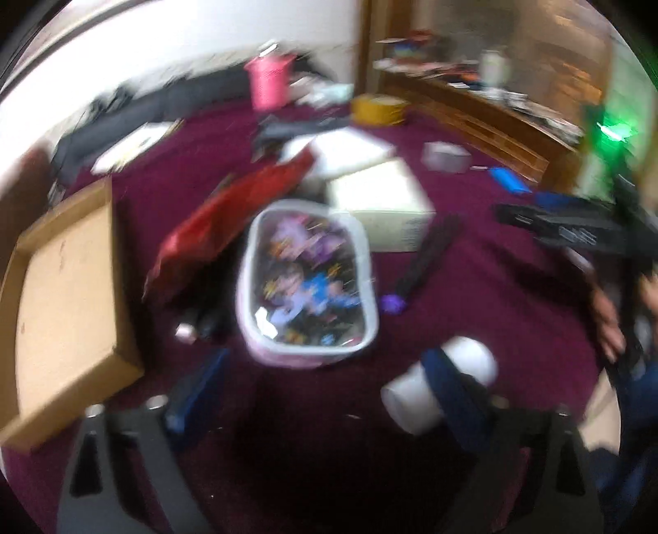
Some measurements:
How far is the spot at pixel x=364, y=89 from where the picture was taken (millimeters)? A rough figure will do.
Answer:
1388
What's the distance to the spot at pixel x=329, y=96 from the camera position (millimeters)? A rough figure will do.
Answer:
516
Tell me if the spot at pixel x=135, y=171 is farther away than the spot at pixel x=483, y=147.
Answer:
No.
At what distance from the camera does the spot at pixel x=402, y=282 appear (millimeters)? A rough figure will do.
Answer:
170
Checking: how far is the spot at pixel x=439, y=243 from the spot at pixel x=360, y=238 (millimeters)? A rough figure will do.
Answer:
94
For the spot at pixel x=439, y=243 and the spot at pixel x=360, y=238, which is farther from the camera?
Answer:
spot at pixel x=439, y=243
